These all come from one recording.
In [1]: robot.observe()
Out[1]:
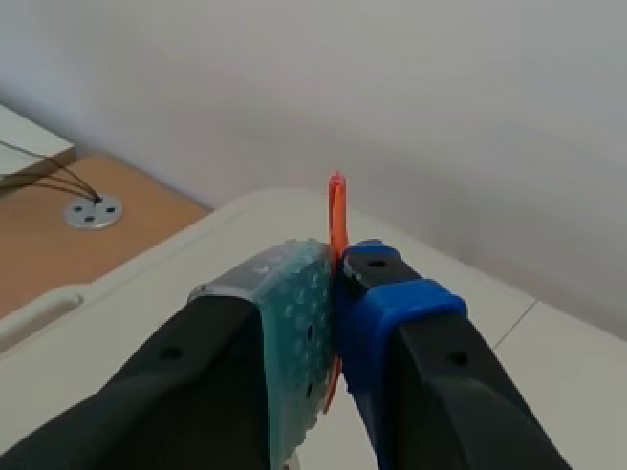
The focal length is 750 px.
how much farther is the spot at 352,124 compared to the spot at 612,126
19.6cm

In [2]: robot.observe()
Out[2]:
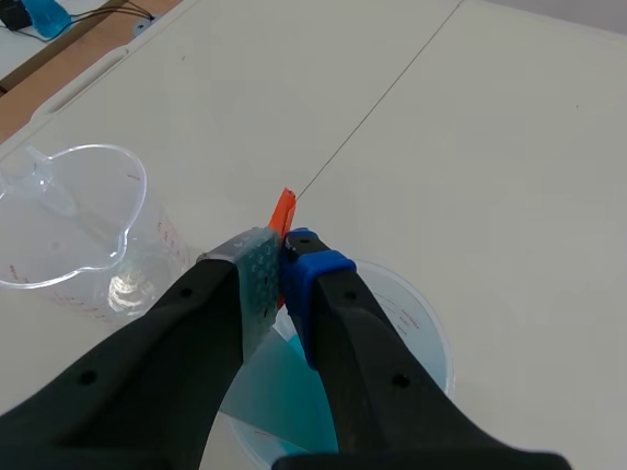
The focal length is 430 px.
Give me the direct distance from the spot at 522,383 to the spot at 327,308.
19.3cm

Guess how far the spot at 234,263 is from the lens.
10.3cm

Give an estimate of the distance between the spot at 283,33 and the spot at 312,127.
13.3cm

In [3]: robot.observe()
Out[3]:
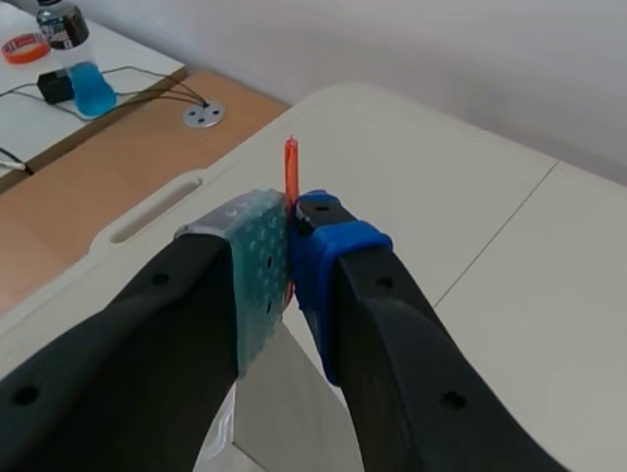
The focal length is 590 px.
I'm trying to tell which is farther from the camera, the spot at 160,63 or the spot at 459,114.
The spot at 160,63

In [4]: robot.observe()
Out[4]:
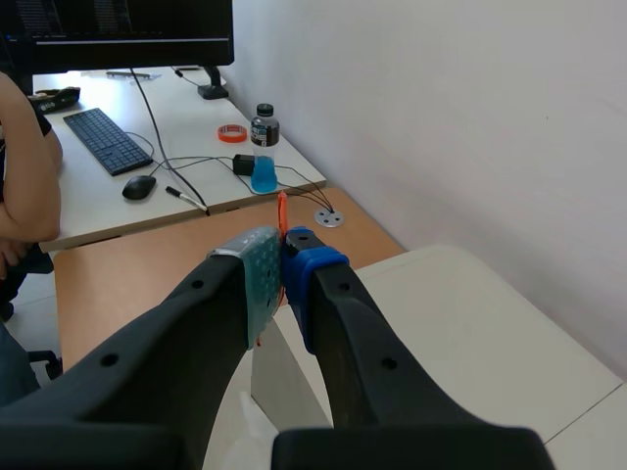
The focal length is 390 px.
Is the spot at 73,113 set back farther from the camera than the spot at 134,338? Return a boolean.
True

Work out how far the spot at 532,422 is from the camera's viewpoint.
37.4cm

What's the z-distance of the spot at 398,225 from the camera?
90.5cm

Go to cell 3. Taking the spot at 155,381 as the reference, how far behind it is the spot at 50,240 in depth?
78.2cm

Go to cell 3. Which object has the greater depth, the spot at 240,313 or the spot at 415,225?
The spot at 415,225

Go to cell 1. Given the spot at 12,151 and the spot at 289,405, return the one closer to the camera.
The spot at 289,405

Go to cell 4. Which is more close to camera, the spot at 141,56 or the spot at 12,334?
The spot at 141,56

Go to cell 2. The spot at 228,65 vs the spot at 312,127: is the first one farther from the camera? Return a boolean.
True

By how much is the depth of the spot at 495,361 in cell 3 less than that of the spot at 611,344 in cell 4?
14.2cm

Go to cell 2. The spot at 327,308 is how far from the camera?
9.1cm

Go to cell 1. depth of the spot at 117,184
108.5cm

